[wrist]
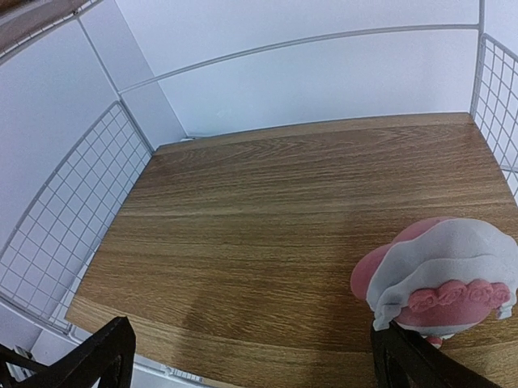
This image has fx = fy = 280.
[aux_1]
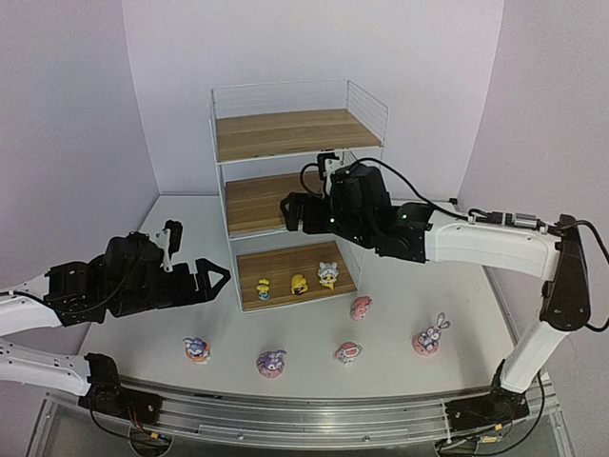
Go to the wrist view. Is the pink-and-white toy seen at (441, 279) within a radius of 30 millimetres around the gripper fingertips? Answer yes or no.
no

